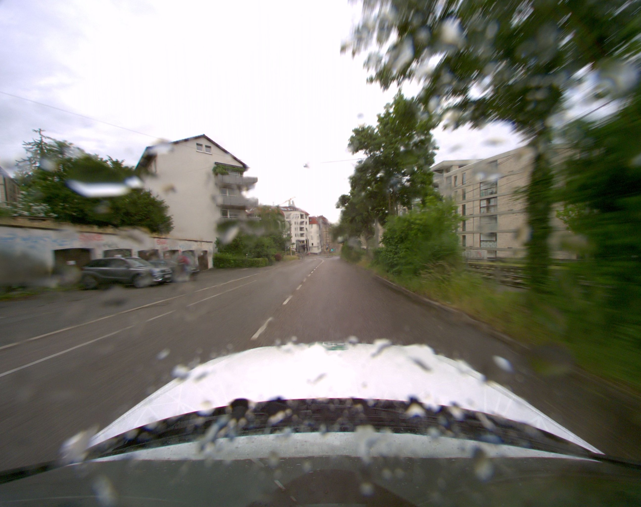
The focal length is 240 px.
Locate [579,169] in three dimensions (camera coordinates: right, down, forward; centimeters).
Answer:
(299, -95, 282)

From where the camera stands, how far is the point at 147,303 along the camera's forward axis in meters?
8.45

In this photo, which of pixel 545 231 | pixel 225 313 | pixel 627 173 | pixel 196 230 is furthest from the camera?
pixel 196 230

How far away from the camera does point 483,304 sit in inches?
197

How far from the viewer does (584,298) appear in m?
3.31

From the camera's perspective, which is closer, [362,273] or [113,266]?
[113,266]

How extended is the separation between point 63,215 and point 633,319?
2751 centimetres

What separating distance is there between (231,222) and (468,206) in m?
40.7

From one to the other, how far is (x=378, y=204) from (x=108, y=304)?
1535cm

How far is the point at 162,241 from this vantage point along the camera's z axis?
64.4 feet

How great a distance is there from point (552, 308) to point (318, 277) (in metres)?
11.8

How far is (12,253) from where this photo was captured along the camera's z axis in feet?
34.1

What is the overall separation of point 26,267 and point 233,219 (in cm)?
2202

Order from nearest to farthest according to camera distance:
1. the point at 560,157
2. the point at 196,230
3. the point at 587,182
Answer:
the point at 587,182
the point at 560,157
the point at 196,230

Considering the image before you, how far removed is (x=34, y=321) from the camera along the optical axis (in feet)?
20.6

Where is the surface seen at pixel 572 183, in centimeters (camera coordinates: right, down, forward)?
(288, -79, 280)

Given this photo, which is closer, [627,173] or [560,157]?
[627,173]

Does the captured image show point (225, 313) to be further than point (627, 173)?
Yes

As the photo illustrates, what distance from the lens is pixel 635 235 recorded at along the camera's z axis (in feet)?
8.35

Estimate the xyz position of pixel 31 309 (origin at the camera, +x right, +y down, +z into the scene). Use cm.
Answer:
(-937, 181, 765)

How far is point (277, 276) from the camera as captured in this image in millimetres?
17542

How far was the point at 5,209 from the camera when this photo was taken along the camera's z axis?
1465 cm

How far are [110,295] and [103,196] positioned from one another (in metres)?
14.2
